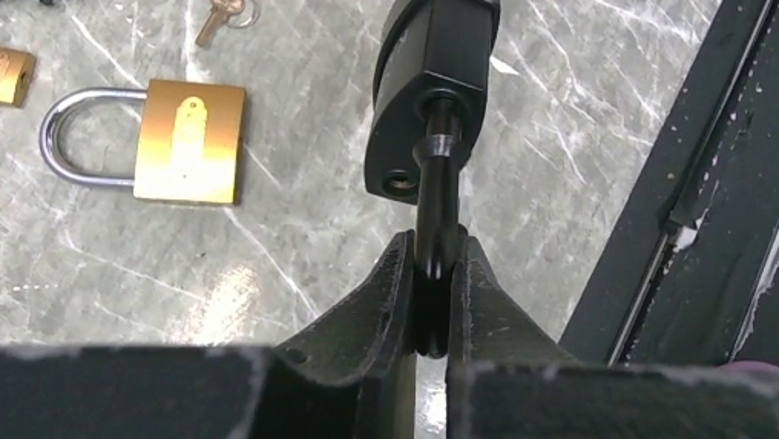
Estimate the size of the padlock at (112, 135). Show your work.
True size ≈ 10.3 cm
Edges: (40, 129), (240, 147)
Size in the image = √((240 - 40)² + (147 - 129)²) = 201 px
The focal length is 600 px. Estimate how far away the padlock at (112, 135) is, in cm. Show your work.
Distance from the camera = focal length × true size / size in the image = 600 × 10.3 / 201 = 30.7 cm
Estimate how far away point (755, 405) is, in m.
0.034
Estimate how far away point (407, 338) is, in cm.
8.6
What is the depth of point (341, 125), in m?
0.357
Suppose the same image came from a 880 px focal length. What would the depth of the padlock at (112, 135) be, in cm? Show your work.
Distance from the camera = focal length × true size / size in the image = 880 × 10.3 / 201 = 45.1 cm
